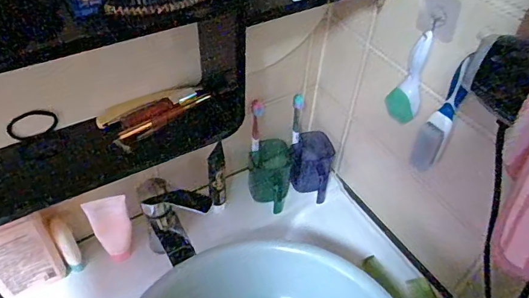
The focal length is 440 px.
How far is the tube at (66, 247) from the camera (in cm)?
69.6
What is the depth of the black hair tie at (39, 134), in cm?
54.7
